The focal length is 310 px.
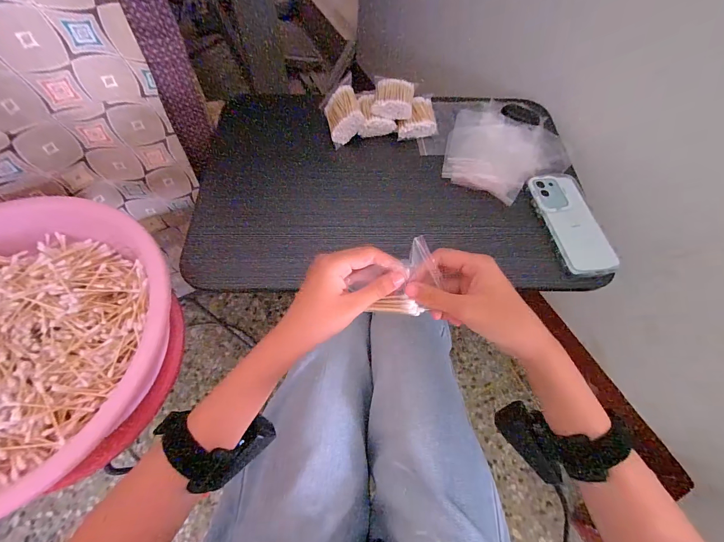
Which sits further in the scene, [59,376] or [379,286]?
[59,376]

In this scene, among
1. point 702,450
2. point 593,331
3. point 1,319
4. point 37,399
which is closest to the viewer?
point 37,399

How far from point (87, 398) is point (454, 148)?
578mm

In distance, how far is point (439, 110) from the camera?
21.55 inches

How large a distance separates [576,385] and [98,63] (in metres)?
0.600

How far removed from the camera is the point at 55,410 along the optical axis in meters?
0.316

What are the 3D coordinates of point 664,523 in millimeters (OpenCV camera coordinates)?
(227, 190, 236)

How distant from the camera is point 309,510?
0.330 m

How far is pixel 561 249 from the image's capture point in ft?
1.414

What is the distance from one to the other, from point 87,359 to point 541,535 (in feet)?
2.961

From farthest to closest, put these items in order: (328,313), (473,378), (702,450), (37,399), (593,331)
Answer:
(473,378) → (593,331) → (702,450) → (37,399) → (328,313)

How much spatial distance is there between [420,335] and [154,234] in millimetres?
575

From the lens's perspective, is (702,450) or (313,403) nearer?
(313,403)

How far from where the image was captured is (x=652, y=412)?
0.611m

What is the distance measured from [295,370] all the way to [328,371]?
0.042 metres

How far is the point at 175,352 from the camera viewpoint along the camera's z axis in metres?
0.423

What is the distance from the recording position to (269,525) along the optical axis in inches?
13.09

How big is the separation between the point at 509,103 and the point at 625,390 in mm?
619

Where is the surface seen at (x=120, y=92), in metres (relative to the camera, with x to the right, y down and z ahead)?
(-0.311, -0.230, 0.404)

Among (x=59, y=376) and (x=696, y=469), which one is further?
(x=696, y=469)

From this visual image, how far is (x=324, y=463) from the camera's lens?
0.351 meters

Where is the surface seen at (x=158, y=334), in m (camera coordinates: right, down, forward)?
(-0.217, 0.068, 0.335)

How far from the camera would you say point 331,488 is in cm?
34.3
